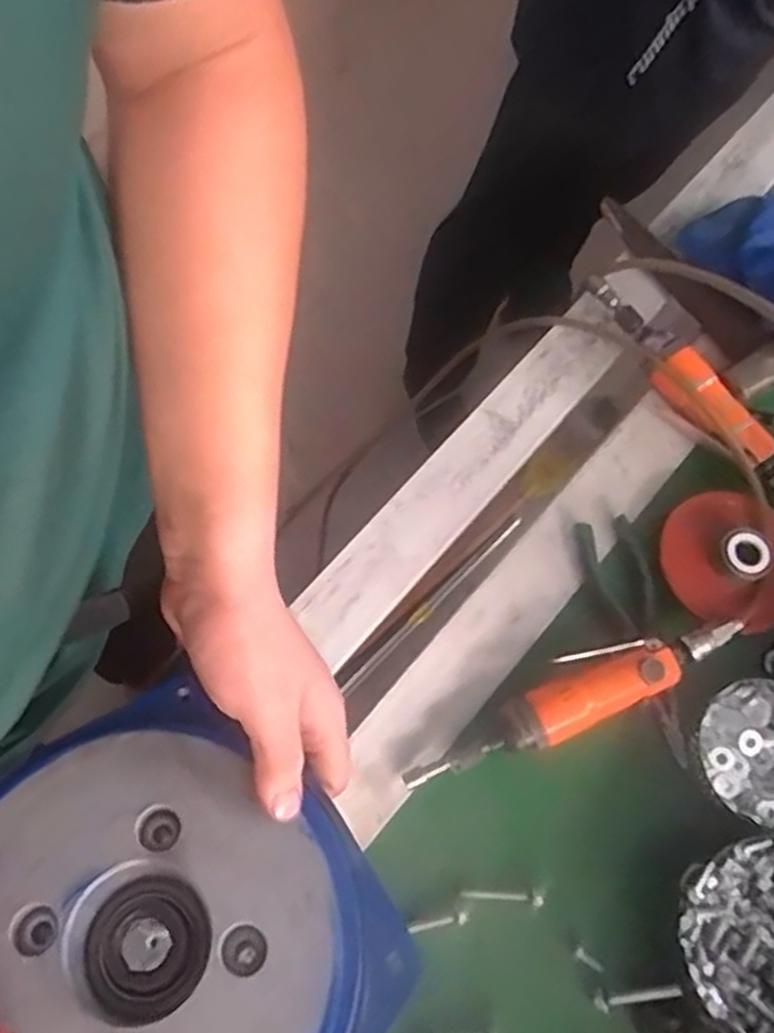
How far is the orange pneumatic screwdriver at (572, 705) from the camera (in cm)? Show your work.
Edge pixels: (406, 787), (742, 621)
True span parallel to the image plane: about 27.6 cm
Apparent span = sqrt((742 - 406)^2 + (787 - 621)^2) = 375 px
Focal length: about 780 px
Depth = focal length * true span / apparent span = 780 * 27.6 / 375 = 57.4 cm
